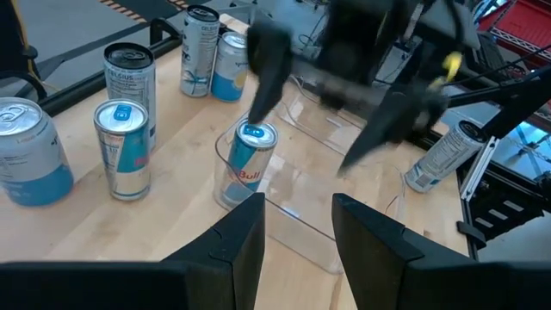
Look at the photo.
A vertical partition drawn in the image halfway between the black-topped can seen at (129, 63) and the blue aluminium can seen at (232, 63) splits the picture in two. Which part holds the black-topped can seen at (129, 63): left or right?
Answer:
left
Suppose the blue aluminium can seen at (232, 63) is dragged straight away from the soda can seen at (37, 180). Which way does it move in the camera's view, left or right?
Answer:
right
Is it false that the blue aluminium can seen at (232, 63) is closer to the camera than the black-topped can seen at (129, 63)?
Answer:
yes
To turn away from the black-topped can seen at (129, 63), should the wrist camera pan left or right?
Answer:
right
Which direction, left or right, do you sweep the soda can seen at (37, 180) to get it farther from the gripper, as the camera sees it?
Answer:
left
